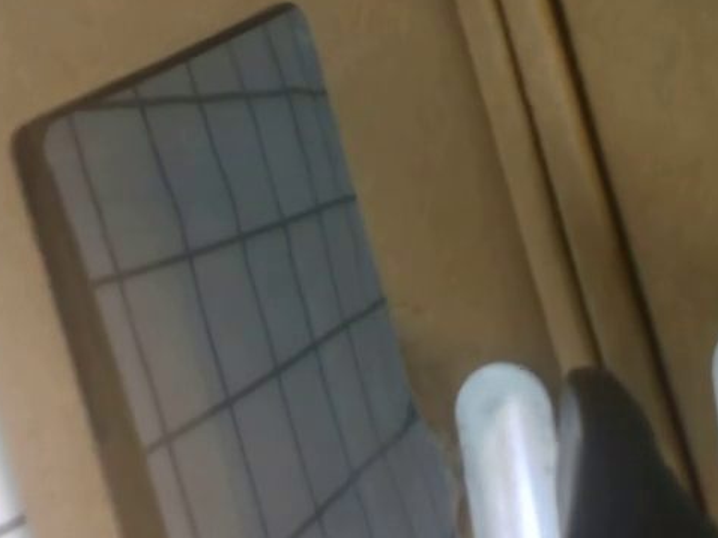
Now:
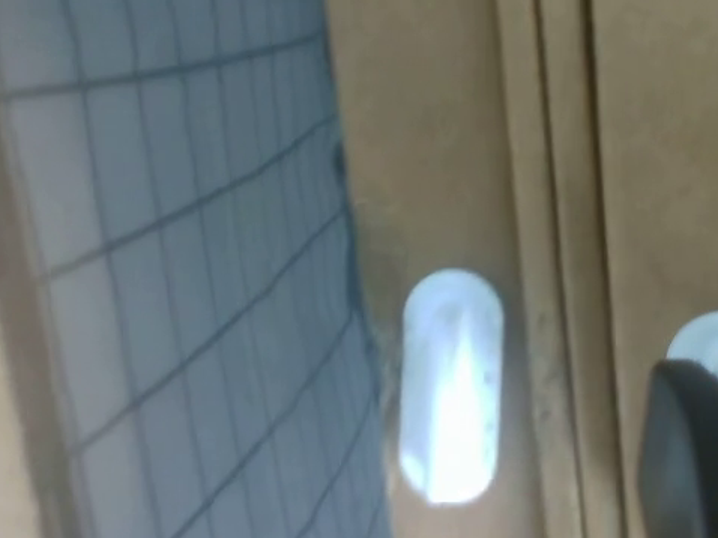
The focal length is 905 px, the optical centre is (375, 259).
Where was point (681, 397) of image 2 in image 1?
on the gripper
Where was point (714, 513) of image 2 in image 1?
on the gripper
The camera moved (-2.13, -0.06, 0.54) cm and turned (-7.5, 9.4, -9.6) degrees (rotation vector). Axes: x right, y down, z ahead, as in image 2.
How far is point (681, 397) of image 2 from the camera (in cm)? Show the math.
Same point in image 1: it moves with the camera, so can't triangulate
Depth ≈ 10.1 cm
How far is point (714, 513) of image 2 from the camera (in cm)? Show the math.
Same point in image 1: it moves with the camera, so can't triangulate
Depth ≈ 6.2 cm
